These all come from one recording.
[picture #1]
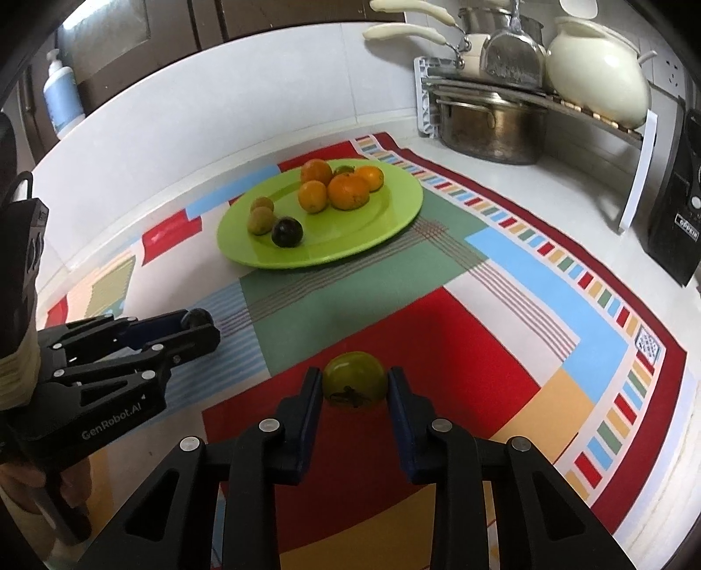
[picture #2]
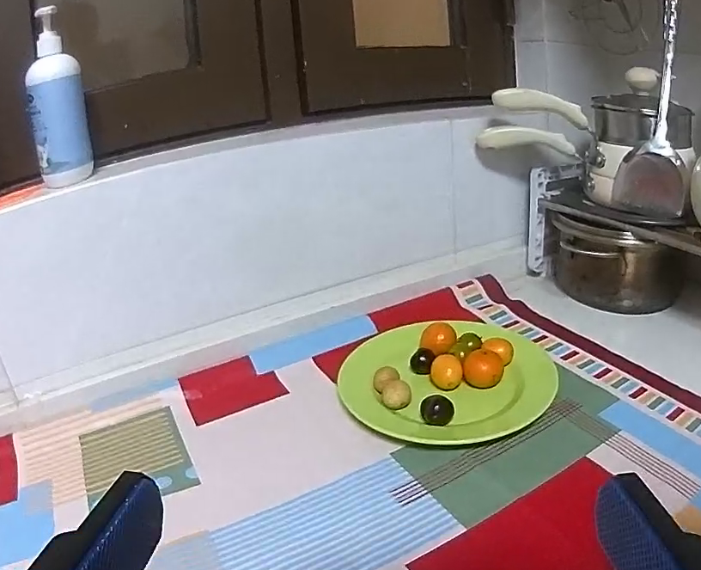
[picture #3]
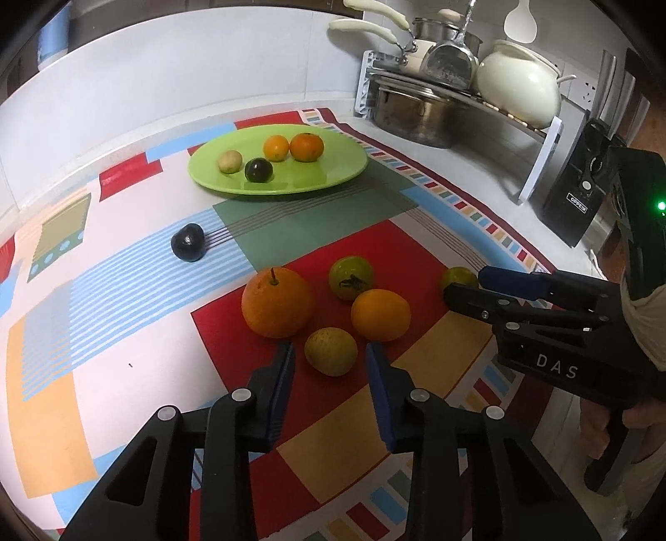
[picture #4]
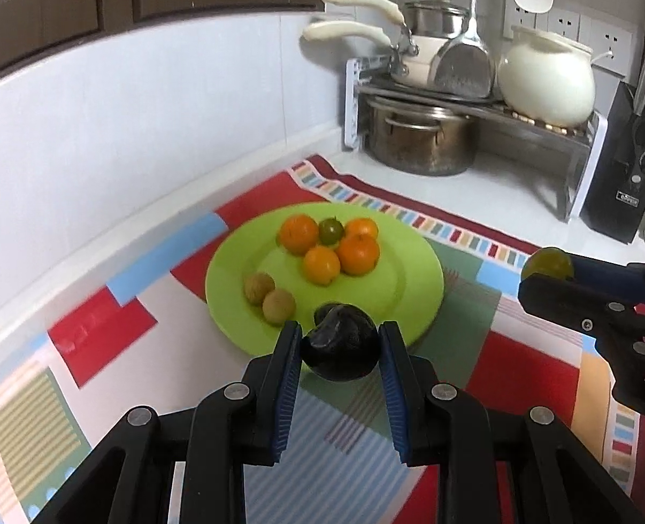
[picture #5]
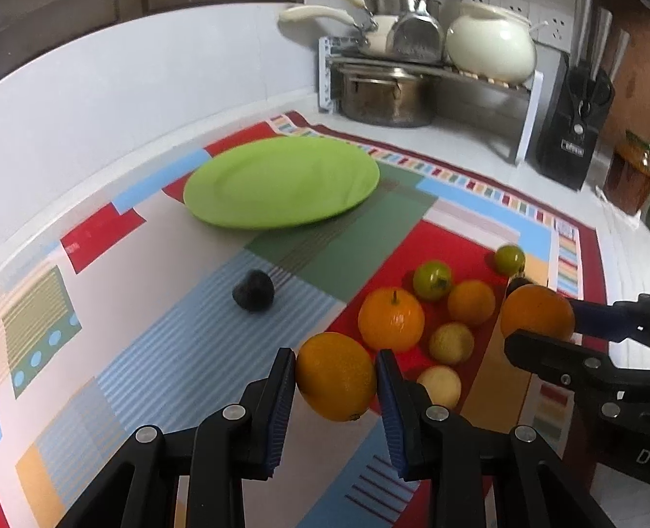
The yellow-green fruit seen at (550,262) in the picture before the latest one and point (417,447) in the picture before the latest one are 11 centimetres apart.
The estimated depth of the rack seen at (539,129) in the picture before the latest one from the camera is 34 centimetres.
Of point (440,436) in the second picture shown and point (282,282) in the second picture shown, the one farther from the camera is point (282,282) in the second picture shown.
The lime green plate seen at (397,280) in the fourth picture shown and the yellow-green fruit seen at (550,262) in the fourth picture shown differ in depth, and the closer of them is the yellow-green fruit.
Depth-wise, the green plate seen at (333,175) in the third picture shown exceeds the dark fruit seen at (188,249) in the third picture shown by 9 centimetres.
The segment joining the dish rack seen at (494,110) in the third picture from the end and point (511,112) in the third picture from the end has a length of 3 centimetres.
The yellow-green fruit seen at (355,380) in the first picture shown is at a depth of 11 centimetres.
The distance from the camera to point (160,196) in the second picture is 52 centimetres.
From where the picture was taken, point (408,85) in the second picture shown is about 68 centimetres away.
